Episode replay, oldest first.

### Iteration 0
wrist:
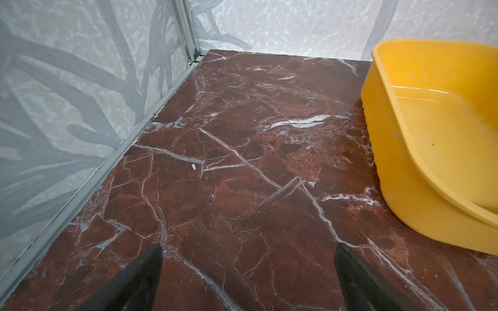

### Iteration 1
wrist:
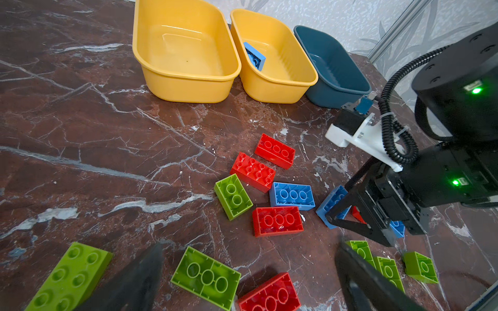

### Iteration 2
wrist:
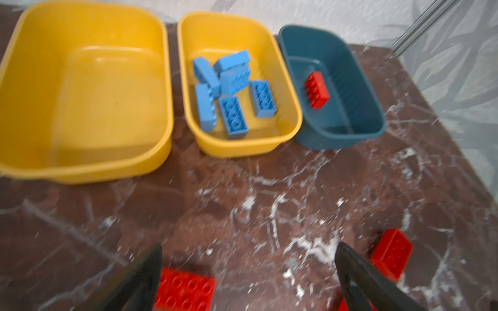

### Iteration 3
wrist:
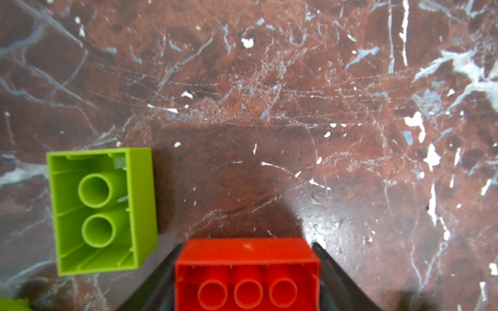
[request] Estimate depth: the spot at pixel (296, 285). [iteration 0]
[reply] About 14 centimeters.
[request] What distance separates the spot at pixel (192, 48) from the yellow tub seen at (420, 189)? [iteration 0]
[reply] About 47 centimeters, straight-line.
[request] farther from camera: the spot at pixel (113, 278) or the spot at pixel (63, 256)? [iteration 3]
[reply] The spot at pixel (113, 278), it's more distant.
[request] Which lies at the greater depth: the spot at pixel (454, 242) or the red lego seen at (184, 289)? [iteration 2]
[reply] Looks like the spot at pixel (454, 242).
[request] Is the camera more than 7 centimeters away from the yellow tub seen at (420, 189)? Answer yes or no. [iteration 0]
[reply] Yes.
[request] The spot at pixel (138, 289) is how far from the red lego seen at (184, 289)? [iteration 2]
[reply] Roughly 13 centimeters in a straight line.
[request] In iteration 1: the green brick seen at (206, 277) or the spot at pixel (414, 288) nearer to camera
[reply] Looks like the green brick seen at (206, 277).
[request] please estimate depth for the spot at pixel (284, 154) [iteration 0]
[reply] 22 centimeters.
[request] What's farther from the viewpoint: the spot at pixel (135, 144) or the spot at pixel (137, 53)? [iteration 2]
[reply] The spot at pixel (137, 53) is more distant.
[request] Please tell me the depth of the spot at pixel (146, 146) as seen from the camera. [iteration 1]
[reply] Looks like 25 centimeters.
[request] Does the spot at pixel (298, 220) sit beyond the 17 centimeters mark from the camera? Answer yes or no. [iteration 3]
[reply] No.
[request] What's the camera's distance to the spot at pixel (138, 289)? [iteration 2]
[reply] The camera is 8 centimeters from the spot at pixel (138, 289).
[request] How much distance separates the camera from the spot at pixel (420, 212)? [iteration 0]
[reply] Somewhere near 14 centimeters.
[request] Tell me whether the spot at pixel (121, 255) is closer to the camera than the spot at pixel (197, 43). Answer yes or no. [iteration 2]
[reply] Yes.
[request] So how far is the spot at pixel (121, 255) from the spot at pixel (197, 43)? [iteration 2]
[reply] Straight line: 33 centimeters.
